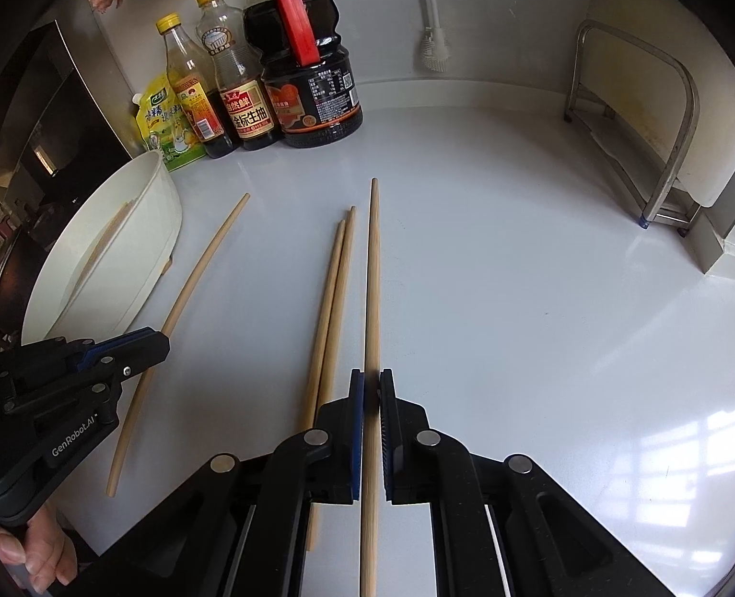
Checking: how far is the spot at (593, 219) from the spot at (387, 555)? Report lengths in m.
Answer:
0.286 metres
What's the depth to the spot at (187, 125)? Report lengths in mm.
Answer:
339 millimetres
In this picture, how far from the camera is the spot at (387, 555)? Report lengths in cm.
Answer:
10.7 centimetres
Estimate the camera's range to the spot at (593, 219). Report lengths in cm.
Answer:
19.2 centimetres
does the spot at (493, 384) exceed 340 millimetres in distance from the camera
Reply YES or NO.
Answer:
NO
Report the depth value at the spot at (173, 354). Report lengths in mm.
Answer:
192 millimetres
